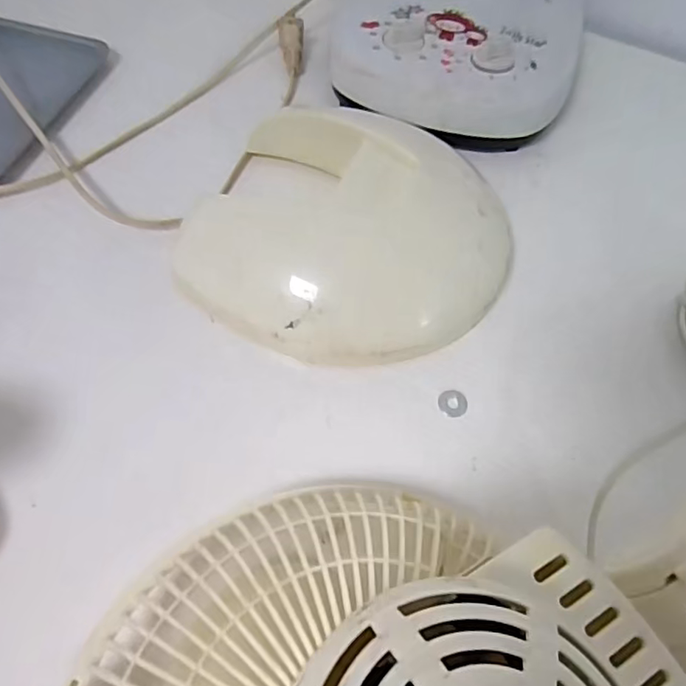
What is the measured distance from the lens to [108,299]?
1.087 ft

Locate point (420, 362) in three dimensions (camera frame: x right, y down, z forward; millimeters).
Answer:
(45, 11, 318)

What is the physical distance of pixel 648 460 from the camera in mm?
271

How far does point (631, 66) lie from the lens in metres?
0.481

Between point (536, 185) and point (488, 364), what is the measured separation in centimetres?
15.8

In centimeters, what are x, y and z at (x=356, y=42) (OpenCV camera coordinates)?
(1.0, -21.8, 40.2)

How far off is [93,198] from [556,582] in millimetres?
344

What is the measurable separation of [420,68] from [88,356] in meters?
0.292

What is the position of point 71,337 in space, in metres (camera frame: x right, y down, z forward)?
(-0.158, -0.003, 0.324)

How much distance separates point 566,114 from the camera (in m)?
0.435

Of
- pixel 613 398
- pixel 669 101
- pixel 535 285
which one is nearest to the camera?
pixel 613 398

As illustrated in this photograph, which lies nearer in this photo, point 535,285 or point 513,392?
point 513,392

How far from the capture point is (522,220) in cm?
37.9

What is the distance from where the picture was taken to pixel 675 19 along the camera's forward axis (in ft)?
1.566

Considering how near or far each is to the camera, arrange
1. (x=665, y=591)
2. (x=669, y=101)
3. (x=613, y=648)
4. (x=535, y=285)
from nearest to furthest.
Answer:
(x=613, y=648), (x=665, y=591), (x=535, y=285), (x=669, y=101)

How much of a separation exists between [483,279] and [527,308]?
0.042 m

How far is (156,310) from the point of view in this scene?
328 mm

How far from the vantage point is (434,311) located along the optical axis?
310mm

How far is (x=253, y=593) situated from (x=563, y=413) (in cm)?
18.9

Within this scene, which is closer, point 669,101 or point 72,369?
point 72,369

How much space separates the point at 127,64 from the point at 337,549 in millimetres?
430

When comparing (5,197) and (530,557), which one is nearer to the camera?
(530,557)

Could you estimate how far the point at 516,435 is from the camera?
0.972 feet
